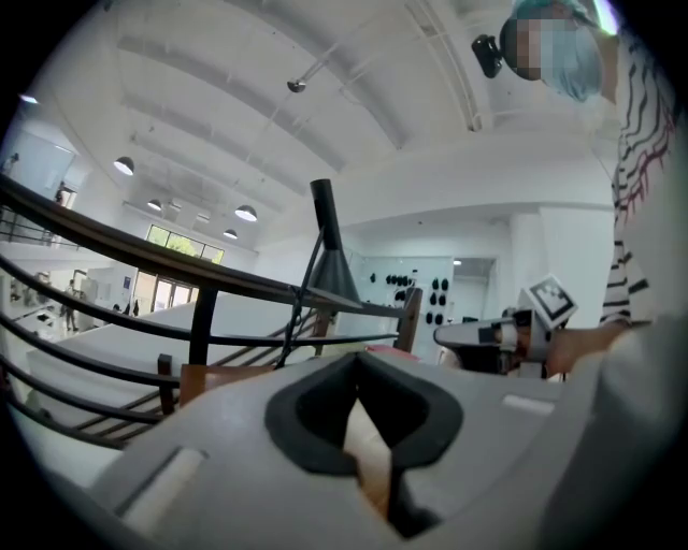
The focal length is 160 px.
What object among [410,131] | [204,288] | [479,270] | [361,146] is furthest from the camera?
[479,270]

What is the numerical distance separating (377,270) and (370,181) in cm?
253.9

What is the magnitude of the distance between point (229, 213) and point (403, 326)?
22.138 ft

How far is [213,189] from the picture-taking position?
12.895ft

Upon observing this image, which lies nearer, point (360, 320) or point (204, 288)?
point (204, 288)

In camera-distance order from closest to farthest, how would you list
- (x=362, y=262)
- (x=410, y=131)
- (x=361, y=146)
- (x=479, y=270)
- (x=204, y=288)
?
1. (x=204, y=288)
2. (x=410, y=131)
3. (x=361, y=146)
4. (x=479, y=270)
5. (x=362, y=262)

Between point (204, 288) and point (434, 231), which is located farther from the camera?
point (434, 231)

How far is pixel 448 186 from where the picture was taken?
1835 millimetres

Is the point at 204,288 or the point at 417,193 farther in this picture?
the point at 417,193

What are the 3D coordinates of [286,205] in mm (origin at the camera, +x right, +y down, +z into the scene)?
(-2115, -2187, 4959)

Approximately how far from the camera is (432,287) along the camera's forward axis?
3.553 meters

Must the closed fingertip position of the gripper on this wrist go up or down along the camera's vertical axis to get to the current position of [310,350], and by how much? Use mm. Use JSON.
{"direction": "down", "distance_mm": 1242}

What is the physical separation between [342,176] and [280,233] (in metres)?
2.754

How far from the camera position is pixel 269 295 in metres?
0.554

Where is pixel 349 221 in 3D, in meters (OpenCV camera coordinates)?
(-0.006, -0.888, 2.820)

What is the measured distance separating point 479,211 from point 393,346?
1.954m

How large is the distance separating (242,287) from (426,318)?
12.557ft

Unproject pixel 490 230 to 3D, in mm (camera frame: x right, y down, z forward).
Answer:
(3149, -922, 2911)

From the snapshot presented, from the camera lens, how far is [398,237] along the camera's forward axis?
435.4cm

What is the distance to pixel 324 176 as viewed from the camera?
146.60 inches

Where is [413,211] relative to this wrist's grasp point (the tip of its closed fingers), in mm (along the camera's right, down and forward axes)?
(874, -901, 2002)

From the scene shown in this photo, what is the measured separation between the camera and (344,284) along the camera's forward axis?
35.1 cm

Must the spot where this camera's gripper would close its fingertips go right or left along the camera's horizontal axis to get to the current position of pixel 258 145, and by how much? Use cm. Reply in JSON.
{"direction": "left", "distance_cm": 206.8}

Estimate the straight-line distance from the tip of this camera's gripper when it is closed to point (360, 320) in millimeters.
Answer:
4254

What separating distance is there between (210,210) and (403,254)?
22.121 ft

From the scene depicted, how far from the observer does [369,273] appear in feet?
15.820

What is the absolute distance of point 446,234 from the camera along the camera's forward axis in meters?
3.541
